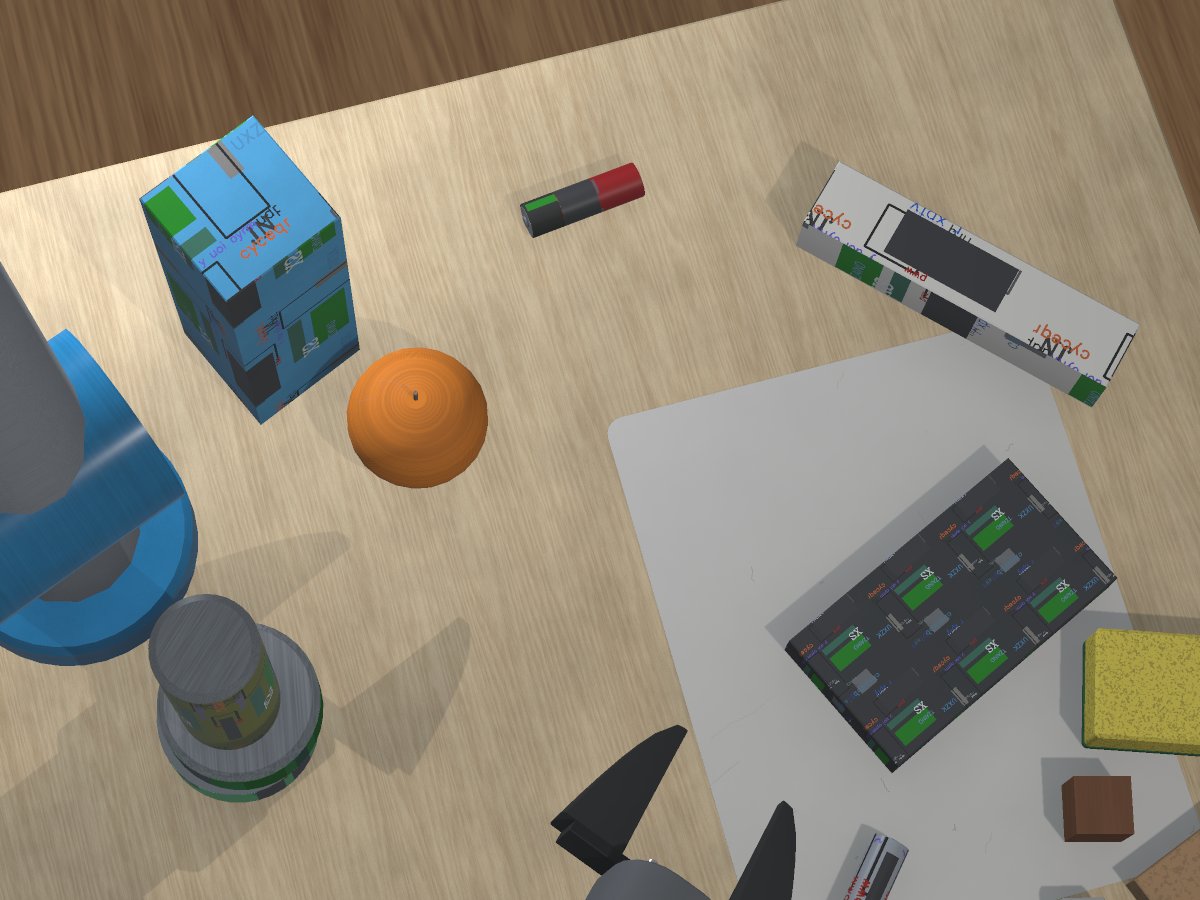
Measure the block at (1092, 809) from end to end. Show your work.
Physical span ≈ 3.7 cm
Endpoints: (1063, 809), (1132, 809)
Span in pixels = 1132 − 1063 = 69 px
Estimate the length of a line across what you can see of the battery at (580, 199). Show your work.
Physical span ≈ 7.2 cm
Endpoints: (524, 221), (640, 178)
Span in pixels = √((640 − 524)² + (221 − 178)²) = 124 px
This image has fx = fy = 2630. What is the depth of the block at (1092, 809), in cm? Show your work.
Distance from the camera = focal length × physical span / span in pixels = 2630 × 3.7 / 69 = 141.0 cm
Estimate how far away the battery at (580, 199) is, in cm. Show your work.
Distance from the camera = focal length × physical span / span in pixels = 2630 × 7.2 / 124 = 152.7 cm
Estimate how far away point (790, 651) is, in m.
1.452
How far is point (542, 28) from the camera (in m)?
2.323
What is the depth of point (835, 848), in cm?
143.2
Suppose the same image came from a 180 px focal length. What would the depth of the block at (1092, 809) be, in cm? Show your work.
Distance from the camera = focal length × physical span / span in pixels = 180 × 3.7 / 69 = 9.7 cm
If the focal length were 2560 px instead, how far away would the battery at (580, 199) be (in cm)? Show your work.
Distance from the camera = focal length × physical span / span in pixels = 2560 × 7.2 / 124 = 148.6 cm
